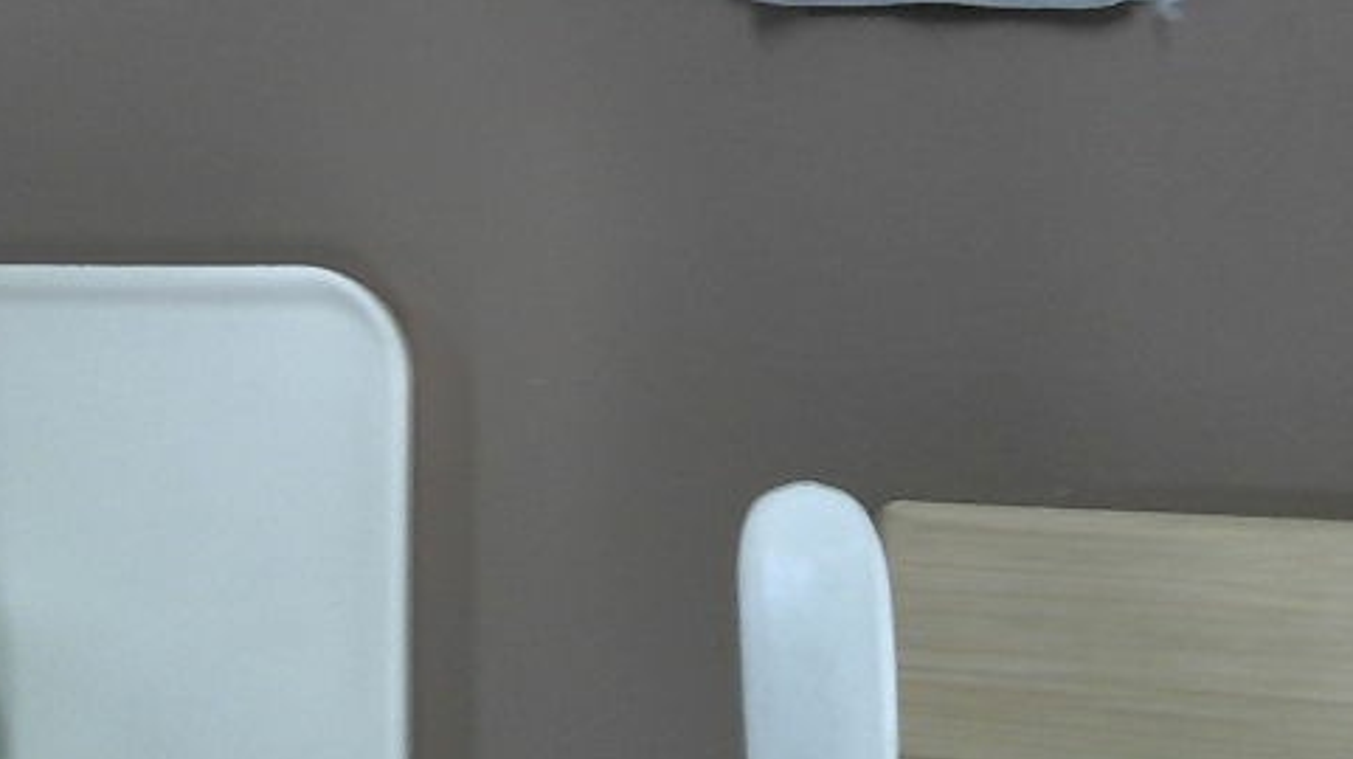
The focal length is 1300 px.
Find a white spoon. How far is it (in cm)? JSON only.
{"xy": [814, 600], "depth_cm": 14.9}
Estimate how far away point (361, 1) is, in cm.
40.6
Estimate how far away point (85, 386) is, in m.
0.42
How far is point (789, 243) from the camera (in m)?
0.37
